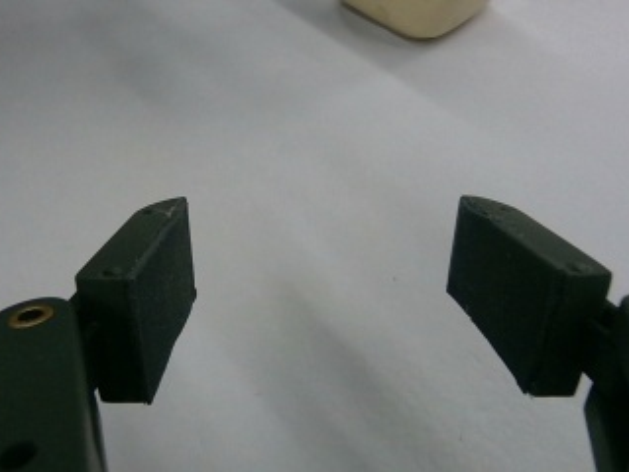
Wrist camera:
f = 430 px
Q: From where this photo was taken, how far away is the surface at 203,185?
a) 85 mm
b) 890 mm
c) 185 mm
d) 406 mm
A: c
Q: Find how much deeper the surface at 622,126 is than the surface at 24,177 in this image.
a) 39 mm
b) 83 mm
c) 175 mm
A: a
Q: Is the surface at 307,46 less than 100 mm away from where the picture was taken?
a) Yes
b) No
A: b
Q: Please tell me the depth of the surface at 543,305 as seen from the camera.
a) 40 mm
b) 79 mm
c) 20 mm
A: b
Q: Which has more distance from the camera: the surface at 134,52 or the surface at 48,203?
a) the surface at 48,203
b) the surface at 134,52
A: b
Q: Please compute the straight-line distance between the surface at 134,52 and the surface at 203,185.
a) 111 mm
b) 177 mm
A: a
